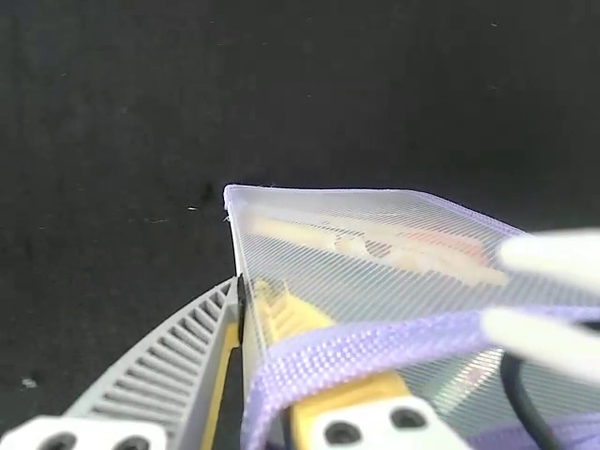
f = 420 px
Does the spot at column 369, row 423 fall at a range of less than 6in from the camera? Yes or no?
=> Yes
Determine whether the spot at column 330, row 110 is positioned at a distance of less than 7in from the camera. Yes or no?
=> No
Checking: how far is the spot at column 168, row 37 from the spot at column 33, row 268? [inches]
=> About 7.9in
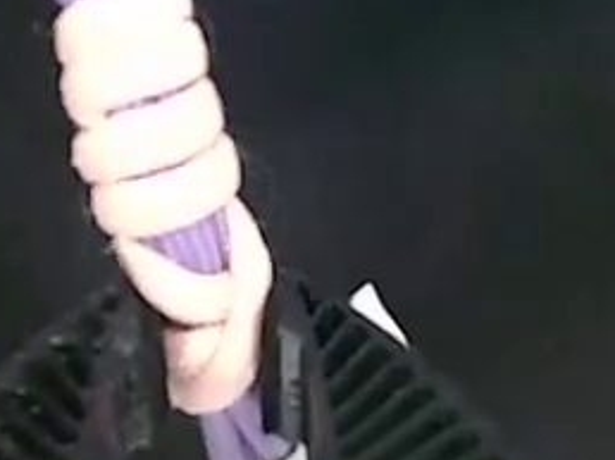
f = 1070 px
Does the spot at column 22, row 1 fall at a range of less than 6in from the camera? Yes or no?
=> No
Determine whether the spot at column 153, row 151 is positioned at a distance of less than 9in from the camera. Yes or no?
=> Yes
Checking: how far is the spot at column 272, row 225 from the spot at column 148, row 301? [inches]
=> About 4.6in
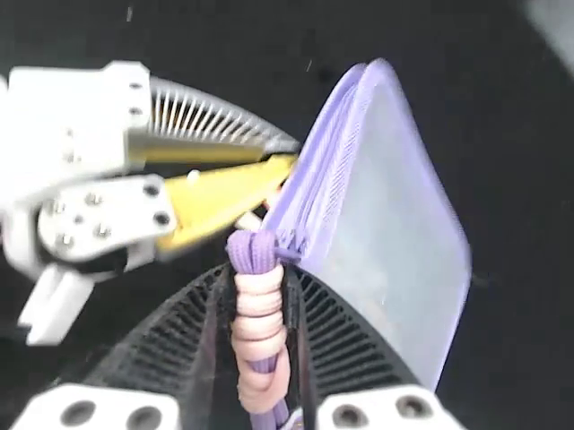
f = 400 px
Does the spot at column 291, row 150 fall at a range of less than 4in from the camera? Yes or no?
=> No
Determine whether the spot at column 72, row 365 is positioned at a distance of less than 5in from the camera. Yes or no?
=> No
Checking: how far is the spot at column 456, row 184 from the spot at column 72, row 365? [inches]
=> About 12.1in
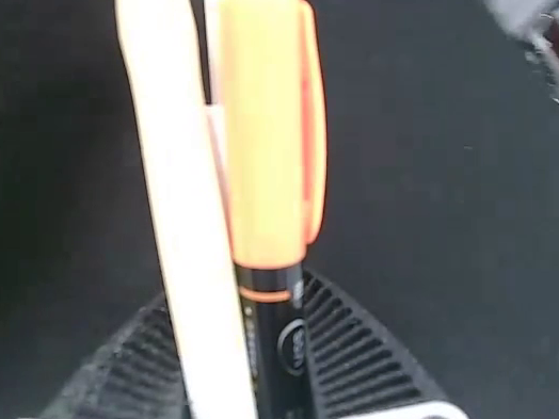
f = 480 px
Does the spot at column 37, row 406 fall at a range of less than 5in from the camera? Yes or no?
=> No
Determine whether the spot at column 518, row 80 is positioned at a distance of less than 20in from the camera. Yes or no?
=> Yes
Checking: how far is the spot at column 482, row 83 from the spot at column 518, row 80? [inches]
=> About 1.4in
